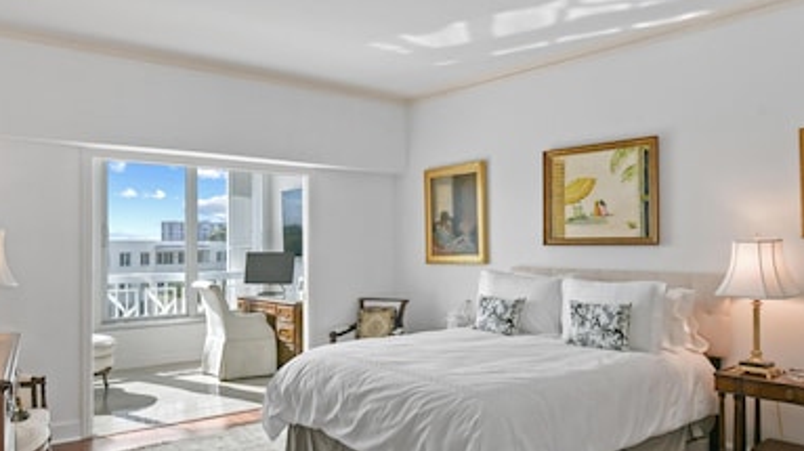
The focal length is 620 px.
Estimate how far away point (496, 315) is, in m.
4.402
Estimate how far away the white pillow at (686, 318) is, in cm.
377.3
